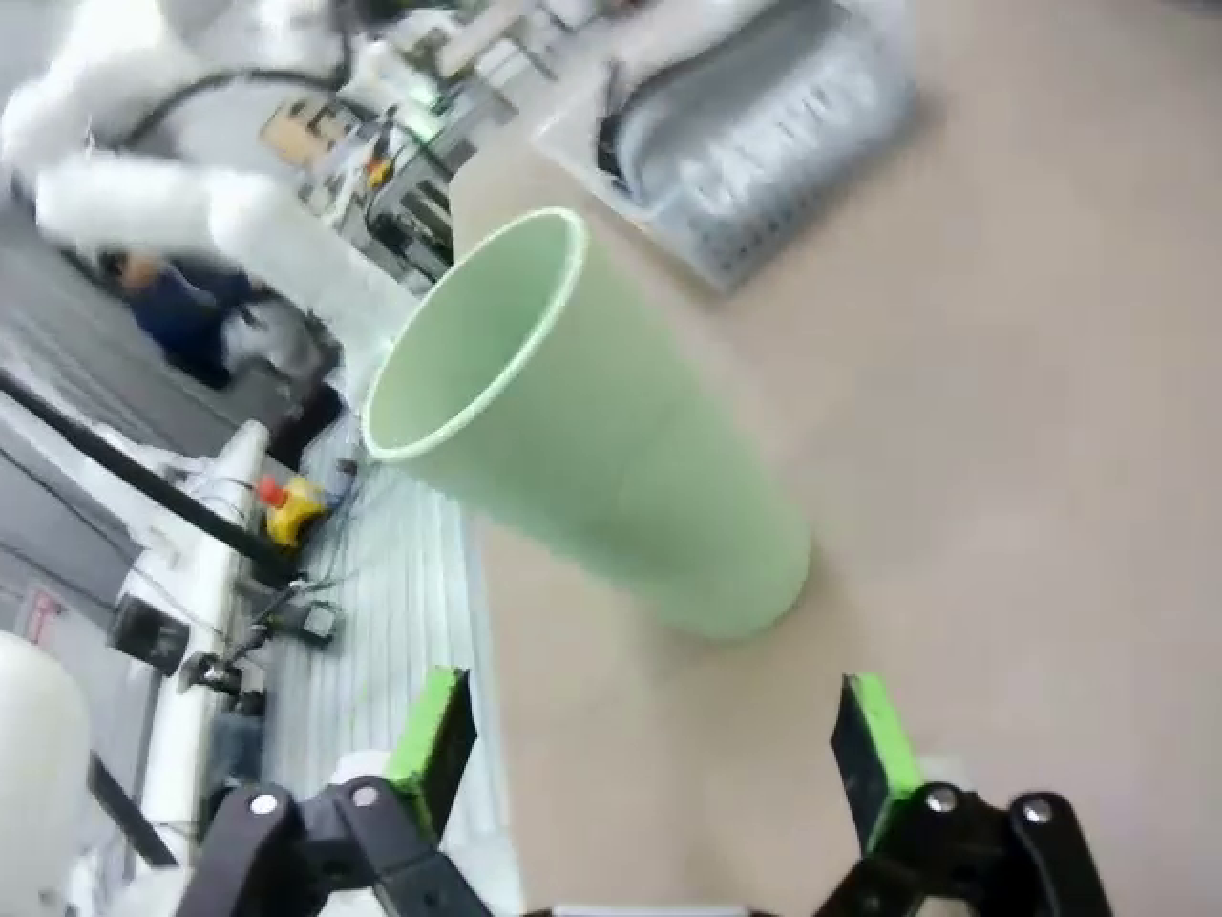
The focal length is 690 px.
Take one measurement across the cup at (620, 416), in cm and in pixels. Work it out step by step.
True size ≈ 16.1 cm
Endpoints: (420, 305), (801, 516)
Apparent size = √((801 − 420)² + (516 − 305)²) = 436 px
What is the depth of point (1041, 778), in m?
0.17
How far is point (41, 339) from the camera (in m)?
2.77
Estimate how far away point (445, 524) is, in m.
0.72
